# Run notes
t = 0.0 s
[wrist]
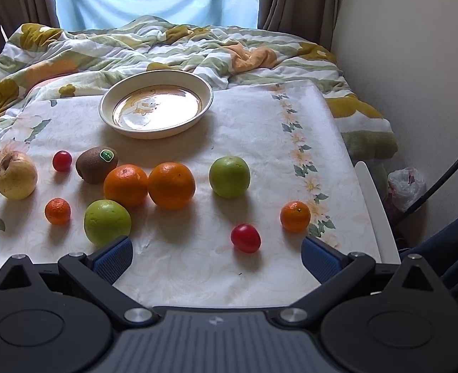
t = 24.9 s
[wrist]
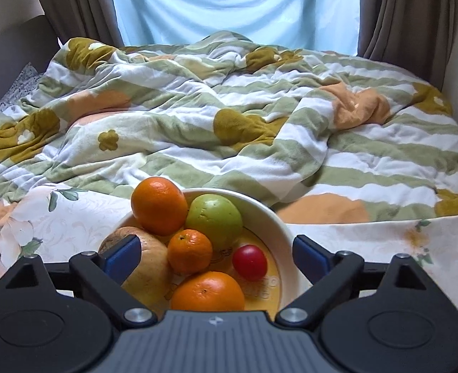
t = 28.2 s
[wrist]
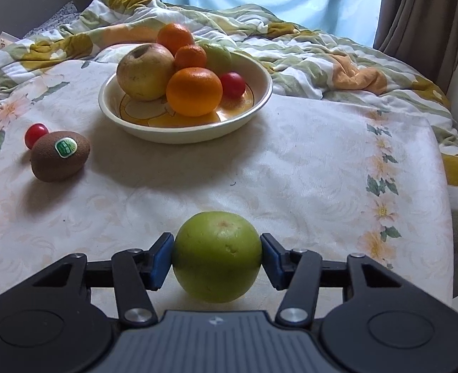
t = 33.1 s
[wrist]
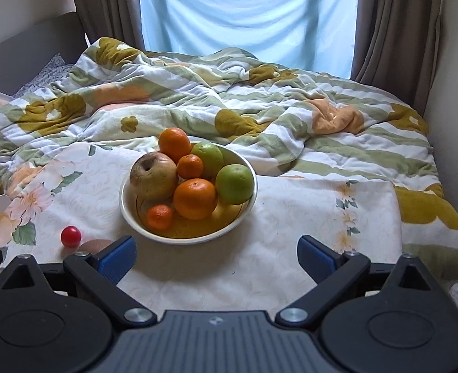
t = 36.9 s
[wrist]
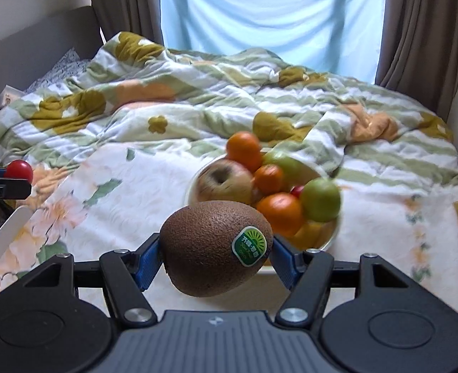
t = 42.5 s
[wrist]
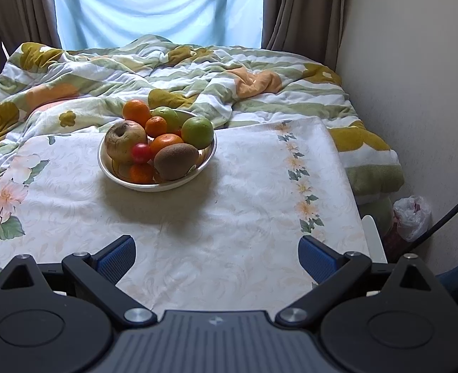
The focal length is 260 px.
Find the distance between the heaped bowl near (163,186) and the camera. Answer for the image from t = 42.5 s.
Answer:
35 cm
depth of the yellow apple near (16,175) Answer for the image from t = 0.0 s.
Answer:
27 cm
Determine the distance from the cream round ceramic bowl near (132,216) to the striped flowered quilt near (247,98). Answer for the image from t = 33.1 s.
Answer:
76 cm
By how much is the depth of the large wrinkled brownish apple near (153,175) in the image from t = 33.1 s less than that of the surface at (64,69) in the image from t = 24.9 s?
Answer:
51 cm
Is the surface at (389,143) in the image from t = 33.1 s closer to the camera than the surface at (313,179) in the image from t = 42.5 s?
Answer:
no
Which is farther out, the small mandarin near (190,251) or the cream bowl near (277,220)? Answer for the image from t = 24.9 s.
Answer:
the cream bowl
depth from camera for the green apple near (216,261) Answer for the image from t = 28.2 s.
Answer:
11 cm
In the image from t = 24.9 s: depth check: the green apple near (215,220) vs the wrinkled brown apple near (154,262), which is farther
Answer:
the green apple
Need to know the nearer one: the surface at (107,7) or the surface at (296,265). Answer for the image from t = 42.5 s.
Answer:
the surface at (296,265)
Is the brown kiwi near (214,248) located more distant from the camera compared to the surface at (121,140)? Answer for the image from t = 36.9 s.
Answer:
no
